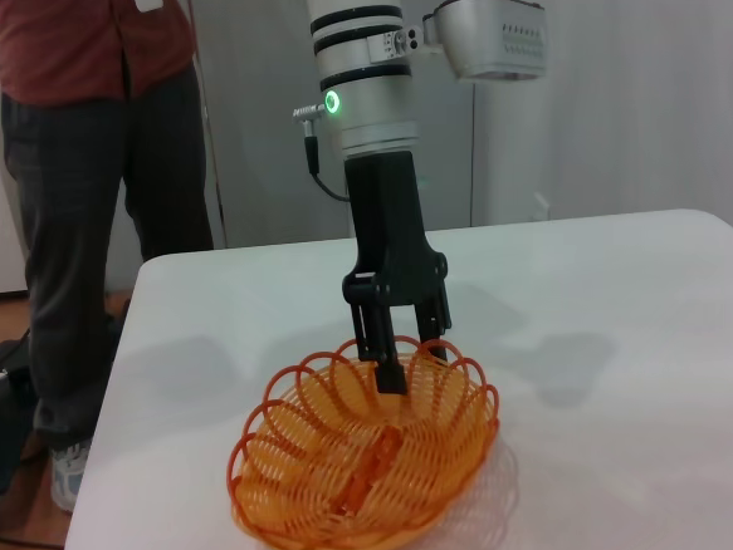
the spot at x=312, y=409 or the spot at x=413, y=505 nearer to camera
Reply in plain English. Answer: The spot at x=413, y=505 is nearer.
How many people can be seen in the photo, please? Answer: One person
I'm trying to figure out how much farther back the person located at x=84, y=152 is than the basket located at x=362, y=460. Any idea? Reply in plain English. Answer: The person located at x=84, y=152 is 69.3 centimeters farther back.
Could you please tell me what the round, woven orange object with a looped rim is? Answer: A wicker-style basket
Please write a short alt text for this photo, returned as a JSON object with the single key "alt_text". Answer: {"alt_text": "A robot arm with a black gripper reaches to the rim of an orange woven basket on a white table, with a person standing behind."}
